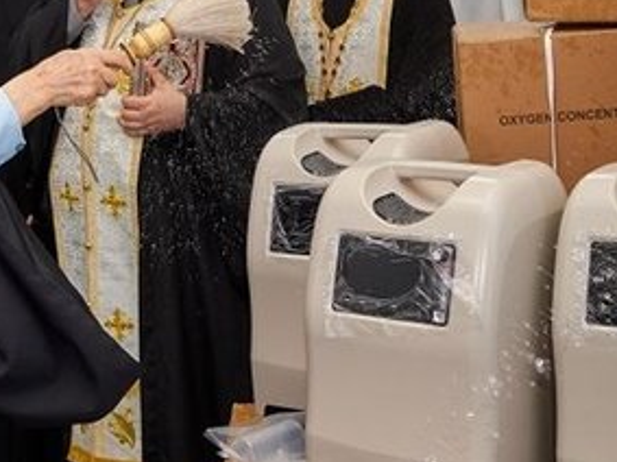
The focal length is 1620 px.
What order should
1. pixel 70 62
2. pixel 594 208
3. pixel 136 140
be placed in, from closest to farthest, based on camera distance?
pixel 594 208 → pixel 70 62 → pixel 136 140

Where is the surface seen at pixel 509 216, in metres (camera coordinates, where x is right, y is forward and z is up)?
(0.21, 1.71, 0.01)

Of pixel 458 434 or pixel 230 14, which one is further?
pixel 230 14

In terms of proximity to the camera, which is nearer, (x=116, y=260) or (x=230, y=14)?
(x=230, y=14)

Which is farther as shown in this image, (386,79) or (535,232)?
(386,79)

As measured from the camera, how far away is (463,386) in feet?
5.51

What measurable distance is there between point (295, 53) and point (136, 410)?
2.63ft

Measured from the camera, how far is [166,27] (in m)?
2.43

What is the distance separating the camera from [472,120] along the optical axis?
2.19 metres

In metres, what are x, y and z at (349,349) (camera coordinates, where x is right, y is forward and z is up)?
(0.04, 1.75, -0.13)

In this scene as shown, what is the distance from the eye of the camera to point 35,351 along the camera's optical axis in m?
2.07

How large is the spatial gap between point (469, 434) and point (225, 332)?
1632 millimetres

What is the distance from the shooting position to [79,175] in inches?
131

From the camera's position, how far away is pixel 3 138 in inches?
83.4

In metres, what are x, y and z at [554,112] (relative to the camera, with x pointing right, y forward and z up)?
(0.32, 2.16, 0.16)

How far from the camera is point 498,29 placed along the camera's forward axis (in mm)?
2287

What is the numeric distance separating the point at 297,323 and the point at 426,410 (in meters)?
0.50

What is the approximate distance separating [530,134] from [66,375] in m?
0.69

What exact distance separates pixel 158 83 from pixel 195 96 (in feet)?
0.32

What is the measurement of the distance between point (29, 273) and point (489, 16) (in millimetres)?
3382

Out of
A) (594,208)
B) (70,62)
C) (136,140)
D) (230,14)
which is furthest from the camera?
(136,140)

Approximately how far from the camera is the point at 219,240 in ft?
10.8

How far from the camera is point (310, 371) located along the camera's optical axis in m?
1.81
